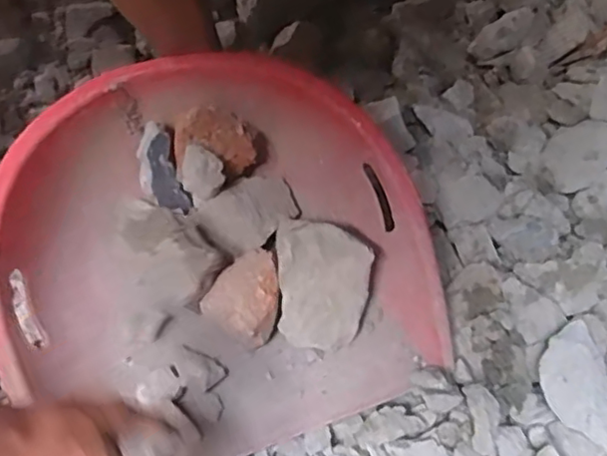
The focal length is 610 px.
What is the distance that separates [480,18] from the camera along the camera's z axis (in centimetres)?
102.1

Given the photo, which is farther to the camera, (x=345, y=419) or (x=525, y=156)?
(x=525, y=156)

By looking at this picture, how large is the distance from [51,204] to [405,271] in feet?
1.27

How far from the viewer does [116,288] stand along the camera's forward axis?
2.306 ft

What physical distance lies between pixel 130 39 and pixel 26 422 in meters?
0.92

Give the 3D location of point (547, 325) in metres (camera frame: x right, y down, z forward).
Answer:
(0.265, 0.105, 0.655)

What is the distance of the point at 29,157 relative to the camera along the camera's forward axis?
24.67 inches

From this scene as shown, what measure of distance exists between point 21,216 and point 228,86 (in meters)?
0.26

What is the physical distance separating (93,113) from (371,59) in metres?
0.54

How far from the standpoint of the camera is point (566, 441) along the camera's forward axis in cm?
57.0

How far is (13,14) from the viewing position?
1.18 m

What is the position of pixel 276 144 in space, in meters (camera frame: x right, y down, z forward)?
(-0.033, -0.105, 0.755)

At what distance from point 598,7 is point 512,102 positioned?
0.29 m

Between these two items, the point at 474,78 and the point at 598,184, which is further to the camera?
the point at 474,78

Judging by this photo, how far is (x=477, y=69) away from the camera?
1005 millimetres

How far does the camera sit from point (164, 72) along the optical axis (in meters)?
0.67

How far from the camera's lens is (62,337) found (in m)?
0.62

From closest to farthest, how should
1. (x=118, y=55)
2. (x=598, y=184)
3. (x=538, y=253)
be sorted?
1. (x=538, y=253)
2. (x=598, y=184)
3. (x=118, y=55)

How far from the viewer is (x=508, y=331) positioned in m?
0.65

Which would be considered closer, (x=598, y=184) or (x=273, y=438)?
(x=273, y=438)

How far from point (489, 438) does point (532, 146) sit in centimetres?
46.4

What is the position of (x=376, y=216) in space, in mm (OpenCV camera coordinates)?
(84, -15, 697)

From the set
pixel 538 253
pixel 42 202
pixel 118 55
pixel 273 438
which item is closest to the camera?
pixel 273 438
